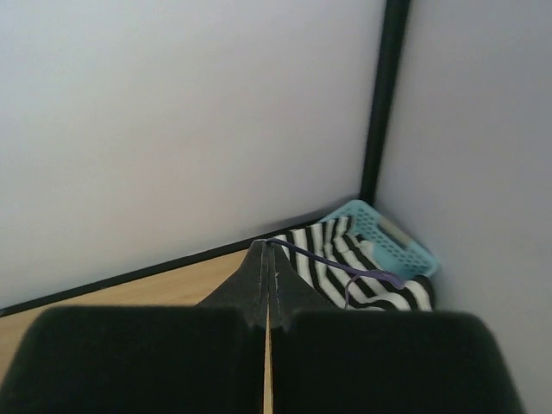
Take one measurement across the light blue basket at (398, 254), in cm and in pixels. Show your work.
True span ≈ 20.6 cm
Edges: (339, 209), (425, 275)
Span in the image = sqrt((425 - 339)^2 + (275 - 209)^2) = 108 px
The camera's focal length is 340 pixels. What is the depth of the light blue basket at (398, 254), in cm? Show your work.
Depth = focal length * true span / span in the image = 340 * 20.6 / 108 = 64.9 cm
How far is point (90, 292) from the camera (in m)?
0.736
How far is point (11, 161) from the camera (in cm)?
49.9
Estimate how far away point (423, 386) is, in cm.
2.9
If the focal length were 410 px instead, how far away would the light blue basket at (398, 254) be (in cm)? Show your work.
Depth = focal length * true span / span in the image = 410 * 20.6 / 108 = 78.2 cm
